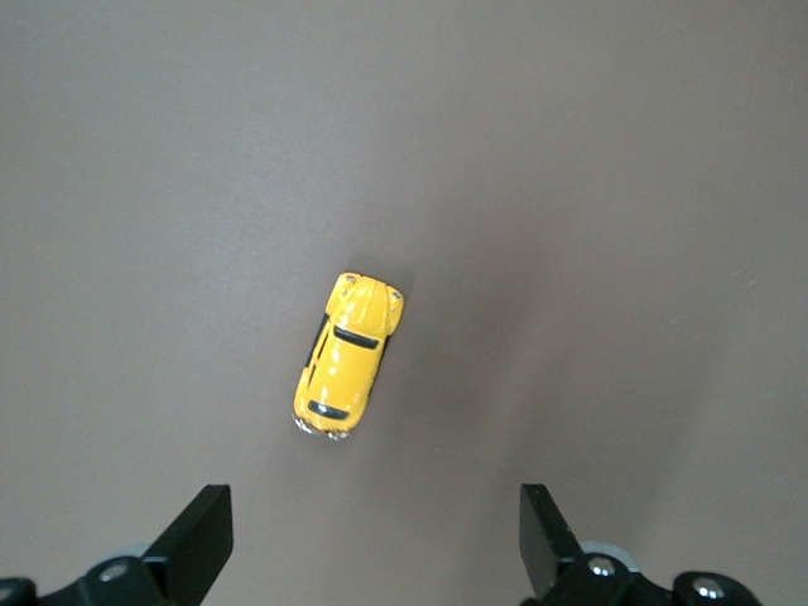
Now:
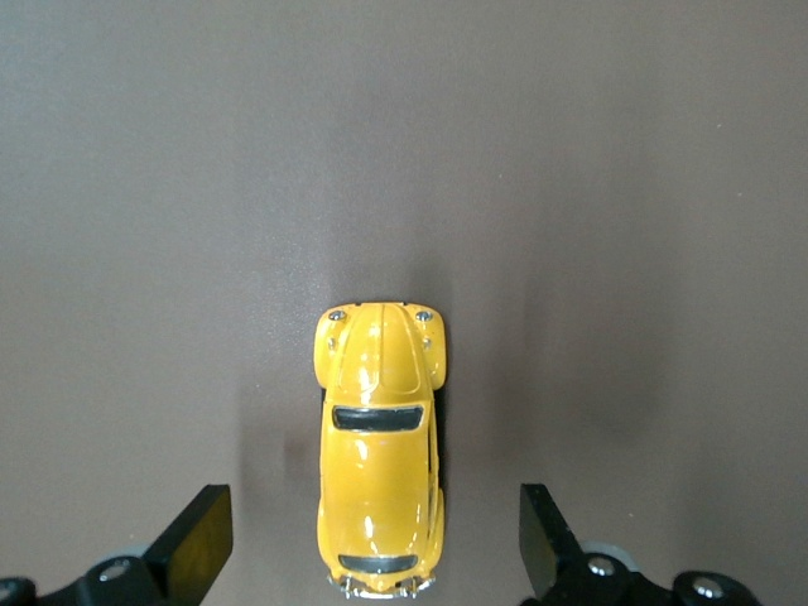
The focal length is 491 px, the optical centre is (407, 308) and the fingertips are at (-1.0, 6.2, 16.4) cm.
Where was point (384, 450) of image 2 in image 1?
[351, 355]
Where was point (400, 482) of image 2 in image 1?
[353, 376]
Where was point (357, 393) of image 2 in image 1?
[348, 322]
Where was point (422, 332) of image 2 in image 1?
[392, 303]
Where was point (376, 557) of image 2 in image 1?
[327, 405]
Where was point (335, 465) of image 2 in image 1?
[323, 353]
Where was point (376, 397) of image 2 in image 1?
[357, 327]
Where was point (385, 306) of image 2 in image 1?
[377, 282]
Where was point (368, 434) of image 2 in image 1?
[347, 344]
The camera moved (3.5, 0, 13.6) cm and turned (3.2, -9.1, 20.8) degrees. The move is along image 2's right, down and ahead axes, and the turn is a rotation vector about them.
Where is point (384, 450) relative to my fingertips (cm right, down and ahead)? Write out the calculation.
In image 1: (351, 355)
Lens distortion: small
Corrected for the turn = (351, 355) rotated by (-3.2, 9.1, -20.8) degrees = (453, 385)
Shift in x = 453 - 384 = 69 px
Pixels from centre = 453 - 407 = 46 px
Depth = (focal length · move right - pixels from centre · move ahead) / shift = (491 · 3.5 - 46 · 13.6) / 69 = (1718.5 - 625.6) / 69 = 1092.9 / 69 = 15.8 cm
Right of the camera = (x - centre x) · depth / focal length = (384 - 407) · 15.8 / 491 = -0.7 cm
Down from the camera = (y - centre y) · depth / focal length = (450 - 308) · 15.8 / 491 = 4.6 cm
Offset = (right, down, depth) - fingertips = (-0.7, 4.6, 15.8) - (-1.0, 6.2, 16.4) = (0.3, -1.6, -0.6) cm
Would closing now pinch that exact spot? maybe
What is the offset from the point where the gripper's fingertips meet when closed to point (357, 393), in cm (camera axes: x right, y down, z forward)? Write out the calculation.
In image 1: (348, 322)
Lens distortion: small
Corrected for the turn = (348, 322) rotated by (-3.2, 9.1, -20.8) degrees = (438, 355)
Shift in x = 438 - 357 = 81 px
Pixels from centre = 438 - 407 = 31 px
Depth = (focal length · move right - pixels from centre · move ahead) / shift = (491 · 3.5 - 31 · 13.6) / 81 = (1718.5 - 421.6) / 81 = 1296.9 / 81 = 16.0 cm
Right of the camera = (x - centre x) · depth / focal length = (357 - 407) · 16.0 / 491 = -1.6 cm
Down from the camera = (y - centre y) · depth / focal length = (393 - 308) · 16.0 / 491 = 2.8 cm
Offset = (right, down, depth) - fingertips = (-1.6, 2.8, 16.0) - (-1.0, 6.2, 16.4) = (-0.6, -3.4, -0.4) cm
Would closing now pinch that exact spot? no
